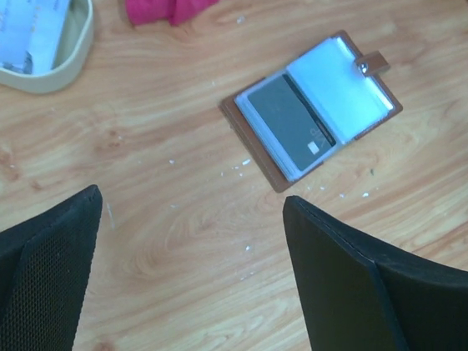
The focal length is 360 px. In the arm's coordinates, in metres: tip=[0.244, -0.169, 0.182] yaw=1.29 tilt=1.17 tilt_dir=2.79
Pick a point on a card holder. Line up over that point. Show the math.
Card holder: pixel (371, 63)
Where the gripper would land: (161, 231)
Error right in the picture ≈ 0.198 m
Error up in the picture ≈ 0.165 m
Picture right, in the arm's axes = (cos(yaw), sin(yaw)) = (cos(1.29), sin(1.29)) = (0.277, 0.961)
Picture up, in the arm's axes = (-sin(yaw), cos(yaw)) = (-0.961, 0.277)
Move = error right × picture right + error up × picture up = 0.198 × (0.277, 0.961) + 0.165 × (-0.961, 0.277) = (-0.104, 0.236) m
Target = tip + move = (0.244, -0.169) + (-0.104, 0.236) = (0.140, 0.067) m
Distance to move = √((-0.104)² + 0.236²) = 0.258 m
Lined up before moving (within 0.02 m)? 0.258 ≥ 0.02, so no
